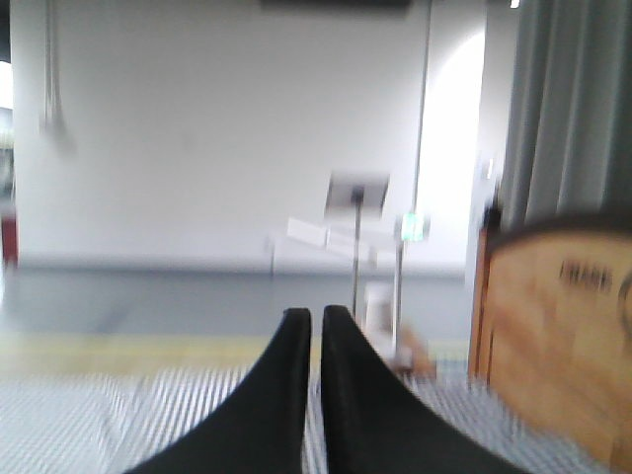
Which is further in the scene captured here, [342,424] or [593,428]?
[593,428]

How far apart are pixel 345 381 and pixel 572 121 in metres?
1.181

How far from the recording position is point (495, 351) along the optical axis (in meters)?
1.495

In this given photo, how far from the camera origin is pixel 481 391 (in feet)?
4.819

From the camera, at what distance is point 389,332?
2.004 metres

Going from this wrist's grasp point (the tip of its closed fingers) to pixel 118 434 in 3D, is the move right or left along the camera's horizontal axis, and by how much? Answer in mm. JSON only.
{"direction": "left", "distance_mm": 510}

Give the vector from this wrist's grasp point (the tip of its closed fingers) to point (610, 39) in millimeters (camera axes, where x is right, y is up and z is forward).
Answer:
(608, 408, 908)

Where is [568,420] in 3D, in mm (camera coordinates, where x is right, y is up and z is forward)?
(552, -441, 1093)

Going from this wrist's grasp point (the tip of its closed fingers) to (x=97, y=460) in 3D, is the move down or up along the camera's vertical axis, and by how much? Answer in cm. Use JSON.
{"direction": "down", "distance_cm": 53.1}

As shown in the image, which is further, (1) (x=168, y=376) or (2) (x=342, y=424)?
(1) (x=168, y=376)

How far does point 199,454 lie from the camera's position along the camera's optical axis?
61 millimetres

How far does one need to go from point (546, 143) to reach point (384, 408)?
4.247ft

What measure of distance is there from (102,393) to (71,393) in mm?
89

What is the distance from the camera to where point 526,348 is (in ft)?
4.225

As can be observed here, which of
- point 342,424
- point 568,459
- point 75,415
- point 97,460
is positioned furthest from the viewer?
point 75,415

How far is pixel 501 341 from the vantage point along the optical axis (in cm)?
145.2

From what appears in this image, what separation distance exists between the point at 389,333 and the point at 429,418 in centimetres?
199.4

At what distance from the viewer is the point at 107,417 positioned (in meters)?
1.337

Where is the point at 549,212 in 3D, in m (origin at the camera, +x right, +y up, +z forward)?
(0.556, 0.019, 1.188)

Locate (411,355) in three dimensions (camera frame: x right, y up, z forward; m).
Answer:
(0.344, -0.497, 1.815)

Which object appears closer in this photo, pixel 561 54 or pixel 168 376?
pixel 561 54

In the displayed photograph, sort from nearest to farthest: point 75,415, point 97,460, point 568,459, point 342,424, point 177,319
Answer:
point 342,424
point 568,459
point 97,460
point 75,415
point 177,319

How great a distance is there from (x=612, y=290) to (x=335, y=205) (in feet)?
5.077

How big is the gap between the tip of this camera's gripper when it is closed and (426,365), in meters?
1.746

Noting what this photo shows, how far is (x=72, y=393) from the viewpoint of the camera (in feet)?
4.808

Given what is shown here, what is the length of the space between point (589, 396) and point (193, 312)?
10.132 ft

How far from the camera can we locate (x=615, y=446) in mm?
924
